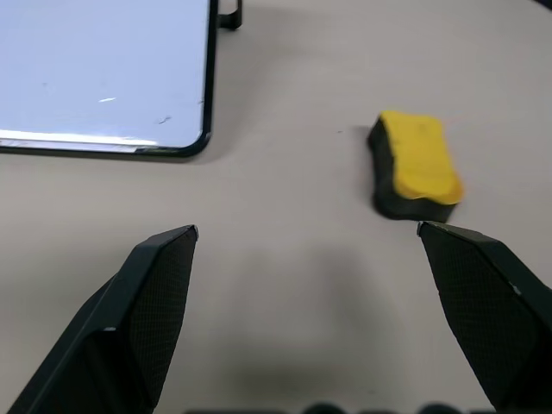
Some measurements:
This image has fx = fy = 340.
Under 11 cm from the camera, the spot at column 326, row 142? No.
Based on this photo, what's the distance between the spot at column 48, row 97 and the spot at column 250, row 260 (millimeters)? 130
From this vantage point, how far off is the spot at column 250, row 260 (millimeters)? 133
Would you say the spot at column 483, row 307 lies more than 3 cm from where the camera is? Yes.
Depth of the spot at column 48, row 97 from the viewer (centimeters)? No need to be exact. 17
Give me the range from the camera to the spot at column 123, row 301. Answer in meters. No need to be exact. 0.06
